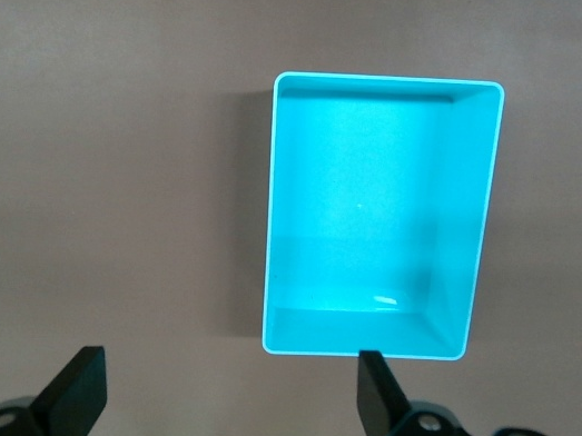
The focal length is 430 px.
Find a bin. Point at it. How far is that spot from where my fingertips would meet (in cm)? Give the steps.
Where the fingertips would meet: pixel (235, 357), depth ≈ 16.4 cm
Bin: pixel (378, 216), depth ≈ 58.4 cm
Ahead = object depth - fingertip depth = 58.4 - 16.4 = 42.0 cm
Right of the fingertips ≈ 16.6 cm
Down from the fingertips ≈ -3.9 cm
Distance = √(ahead² + right² + down²) = √(42.0² + 16.6² + (-3.9)²) = 45.3 cm
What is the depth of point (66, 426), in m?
0.12
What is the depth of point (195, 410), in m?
0.64
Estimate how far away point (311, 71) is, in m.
0.55
